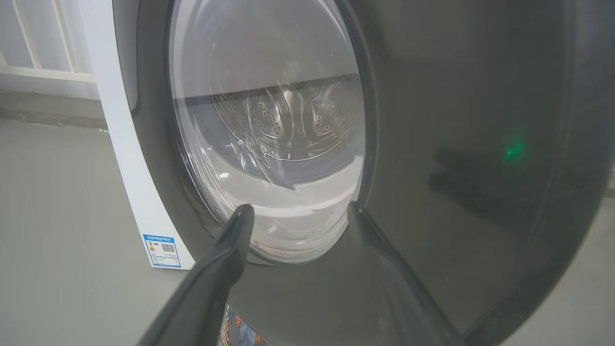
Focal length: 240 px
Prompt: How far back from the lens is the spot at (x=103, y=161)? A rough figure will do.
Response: 92 cm

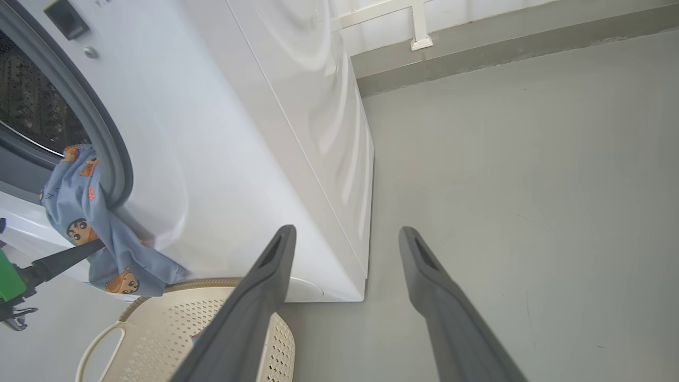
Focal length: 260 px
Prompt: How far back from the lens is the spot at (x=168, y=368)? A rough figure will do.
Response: 44 cm

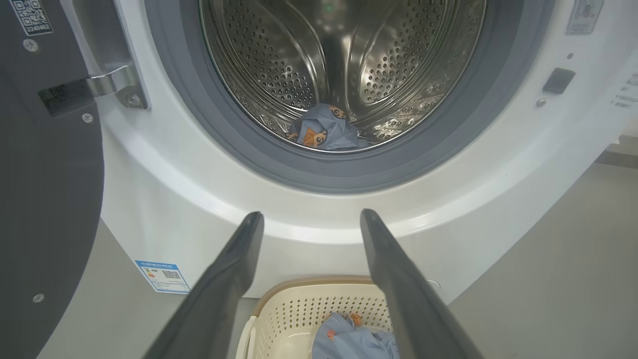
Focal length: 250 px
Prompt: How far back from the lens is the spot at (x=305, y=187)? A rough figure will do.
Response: 29 cm

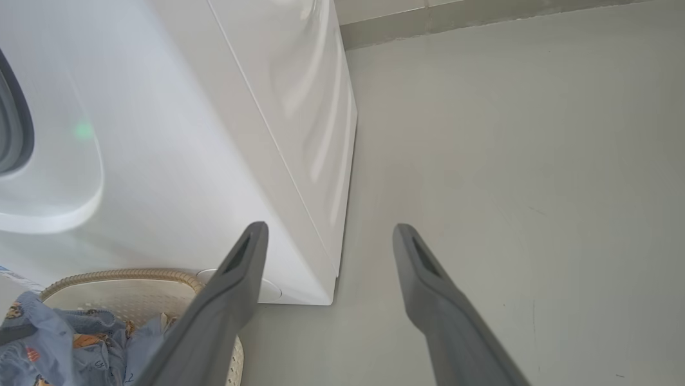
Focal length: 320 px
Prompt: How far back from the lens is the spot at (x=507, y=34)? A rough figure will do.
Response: 75 cm

